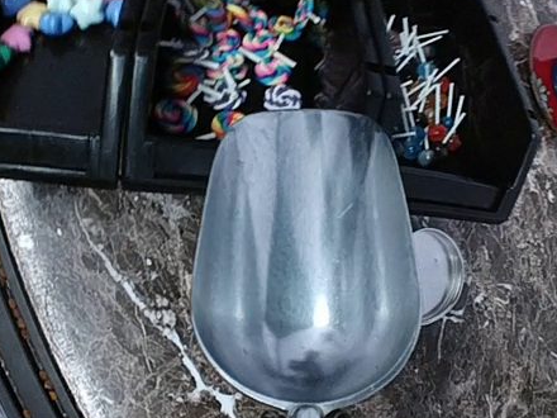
Taking depth into account, point (8, 139) and point (123, 314) are 6.7 in apart.
The estimated depth of point (343, 170) from the camera is 4.4 in.
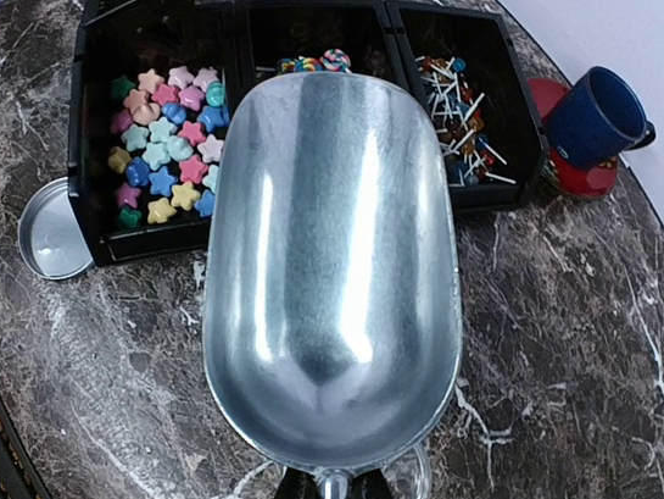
Taking depth into account, point (408, 337) and point (407, 228) are 1.1 in apart.
The estimated depth of point (377, 110) from the camera is 4.5 in.
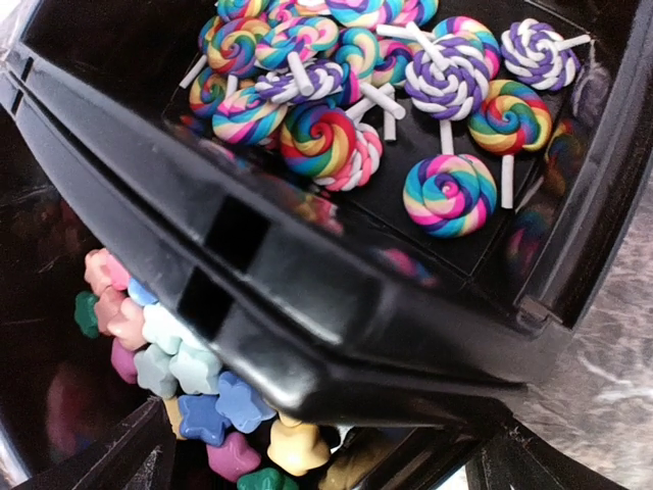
Taking depth into account, point (393, 58) and point (373, 195) are 2.0 in apart.
The estimated depth of point (319, 115) from the camera is 4.5 in.
